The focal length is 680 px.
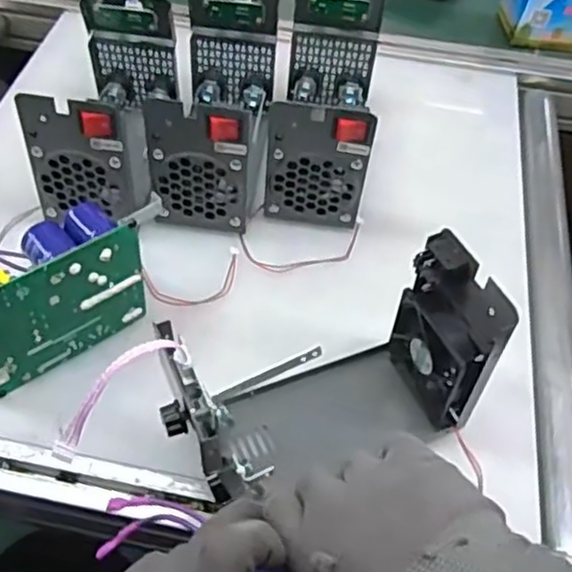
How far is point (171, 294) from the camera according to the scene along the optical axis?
0.61m

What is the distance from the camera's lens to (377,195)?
716mm

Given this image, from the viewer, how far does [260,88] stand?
0.76m

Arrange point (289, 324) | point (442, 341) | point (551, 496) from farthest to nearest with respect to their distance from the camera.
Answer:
point (289, 324) > point (551, 496) > point (442, 341)

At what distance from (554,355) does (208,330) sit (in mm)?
319

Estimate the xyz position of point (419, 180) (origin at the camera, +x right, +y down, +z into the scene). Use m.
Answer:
(0.142, -0.114, 0.739)

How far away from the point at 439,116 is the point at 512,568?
2.084 ft

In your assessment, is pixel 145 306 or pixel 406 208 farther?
pixel 406 208

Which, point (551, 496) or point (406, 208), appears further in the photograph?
point (406, 208)

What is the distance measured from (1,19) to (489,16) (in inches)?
27.25

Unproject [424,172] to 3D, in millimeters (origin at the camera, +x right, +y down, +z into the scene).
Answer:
(149, -123, 746)

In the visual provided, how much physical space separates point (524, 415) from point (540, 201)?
283 millimetres

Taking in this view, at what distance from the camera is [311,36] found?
2.455ft

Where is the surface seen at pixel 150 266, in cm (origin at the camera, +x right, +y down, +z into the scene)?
(-12.6, -1.8, 62.6)

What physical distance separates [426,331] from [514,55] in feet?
1.92

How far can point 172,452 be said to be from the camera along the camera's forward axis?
1.714 ft

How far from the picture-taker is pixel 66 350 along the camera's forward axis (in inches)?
22.05

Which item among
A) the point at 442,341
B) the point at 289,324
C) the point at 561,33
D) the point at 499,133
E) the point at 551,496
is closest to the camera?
the point at 442,341

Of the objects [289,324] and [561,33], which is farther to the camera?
[561,33]

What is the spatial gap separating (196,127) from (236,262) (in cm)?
13.6

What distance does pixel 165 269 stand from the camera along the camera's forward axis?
62.7cm

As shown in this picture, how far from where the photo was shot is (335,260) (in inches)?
26.24

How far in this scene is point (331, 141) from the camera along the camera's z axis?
0.60 m
